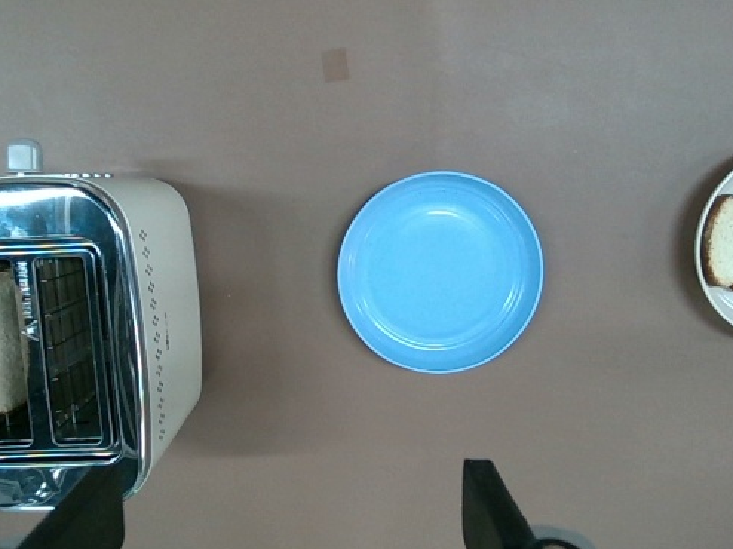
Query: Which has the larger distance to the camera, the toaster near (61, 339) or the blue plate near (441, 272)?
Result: the blue plate
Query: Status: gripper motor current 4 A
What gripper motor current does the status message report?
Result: The reported gripper motor current is 4 A.
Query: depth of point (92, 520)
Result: 13 cm
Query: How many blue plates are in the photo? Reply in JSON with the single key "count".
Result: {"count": 1}
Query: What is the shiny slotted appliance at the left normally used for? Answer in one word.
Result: Toasting
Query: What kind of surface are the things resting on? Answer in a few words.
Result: A plain brownish-grey flat surface
